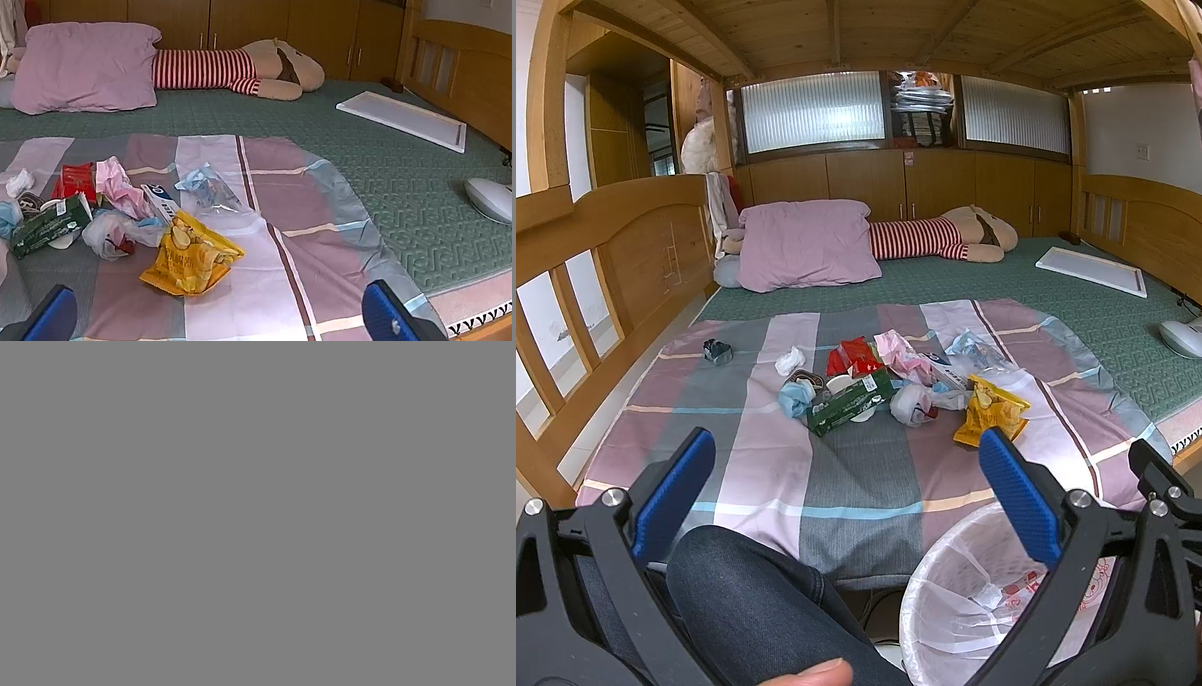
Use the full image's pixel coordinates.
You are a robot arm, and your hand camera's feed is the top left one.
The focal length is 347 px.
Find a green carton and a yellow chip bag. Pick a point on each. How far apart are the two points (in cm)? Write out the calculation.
Green carton: pixel (49, 228), depth ≈ 45.2 cm
Yellow chip bag: pixel (188, 260), depth ≈ 43.8 cm
Offset across the image ≈ 20.8 cm
Depth offset = 45.2 - 43.8 = 1.4 cm
Distance = sqrt(offset across the image^2 + depth offset^2) = sqrt(20.8^2 + 1.4^2) = 20.8 cm
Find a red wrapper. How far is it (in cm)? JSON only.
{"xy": [73, 179], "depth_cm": 55.4}
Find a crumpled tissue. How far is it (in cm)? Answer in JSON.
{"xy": [19, 181], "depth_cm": 57.9}
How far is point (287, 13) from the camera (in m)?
1.492
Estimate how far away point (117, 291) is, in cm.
42.4
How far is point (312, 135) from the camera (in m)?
0.945
